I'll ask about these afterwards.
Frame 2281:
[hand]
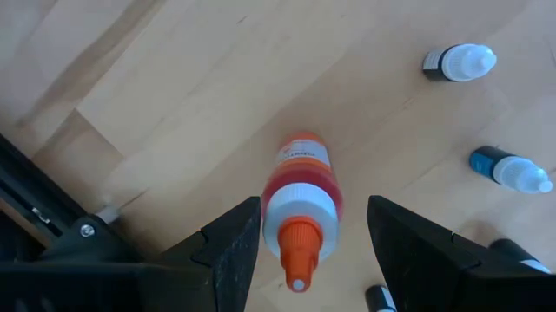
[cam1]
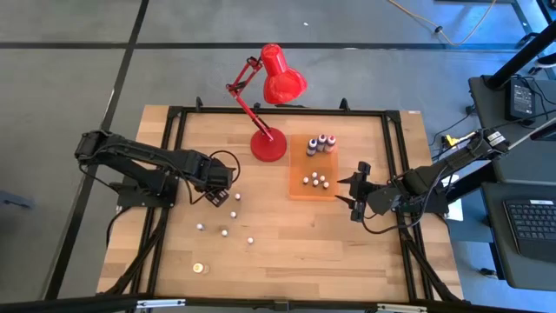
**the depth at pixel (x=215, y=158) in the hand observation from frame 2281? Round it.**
About 0.19 meters

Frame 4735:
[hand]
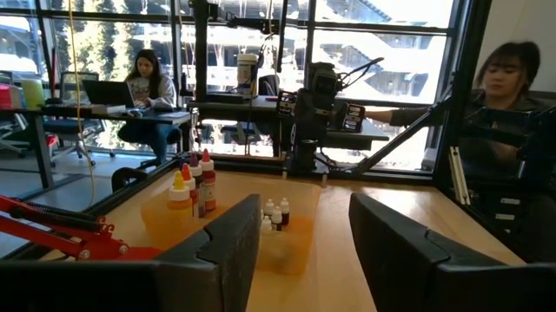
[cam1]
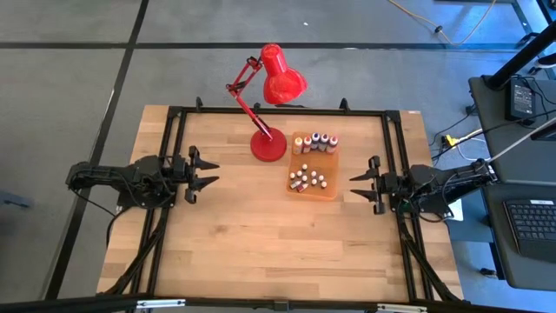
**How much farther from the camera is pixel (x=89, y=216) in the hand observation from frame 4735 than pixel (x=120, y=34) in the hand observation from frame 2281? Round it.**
0.11 meters

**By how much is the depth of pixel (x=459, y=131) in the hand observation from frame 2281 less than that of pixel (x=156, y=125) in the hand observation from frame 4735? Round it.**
2.07 meters

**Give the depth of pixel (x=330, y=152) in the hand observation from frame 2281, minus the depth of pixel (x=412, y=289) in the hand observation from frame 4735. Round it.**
0.12 meters

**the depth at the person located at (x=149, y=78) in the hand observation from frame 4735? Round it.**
About 2.64 meters

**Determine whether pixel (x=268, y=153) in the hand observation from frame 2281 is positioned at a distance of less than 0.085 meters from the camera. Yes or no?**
No

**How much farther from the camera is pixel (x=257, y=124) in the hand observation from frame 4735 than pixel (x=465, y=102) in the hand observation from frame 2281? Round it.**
1.00 meters

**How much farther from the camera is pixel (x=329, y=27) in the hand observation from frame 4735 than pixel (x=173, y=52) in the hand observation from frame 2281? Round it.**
2.62 meters

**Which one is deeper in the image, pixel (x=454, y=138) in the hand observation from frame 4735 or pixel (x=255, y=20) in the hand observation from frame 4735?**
Pixel (x=255, y=20) in the hand observation from frame 4735

